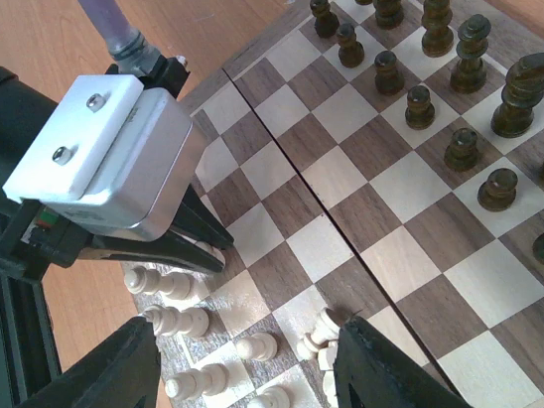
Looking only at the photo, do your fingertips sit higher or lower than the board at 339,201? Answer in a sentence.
In the photo, the fingertips appear lower than the board at 339,201.
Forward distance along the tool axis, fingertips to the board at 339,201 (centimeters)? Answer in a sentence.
The fingertips would come level with the board at 339,201 after a forward move of 13 cm.
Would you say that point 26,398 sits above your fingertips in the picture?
No.
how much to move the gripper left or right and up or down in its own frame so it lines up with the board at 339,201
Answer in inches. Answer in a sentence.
The alignment correction needed for the board at 339,201 in the end effector's frame is 2 in right and 1 in down.
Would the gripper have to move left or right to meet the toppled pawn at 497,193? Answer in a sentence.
Relative to the end effector, the toppled pawn at 497,193 falls on the right.
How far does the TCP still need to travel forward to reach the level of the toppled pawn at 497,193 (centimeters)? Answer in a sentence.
Along the gripper's pointing direction, the toppled pawn at 497,193 lies ahead of the fingertips by 9 cm.
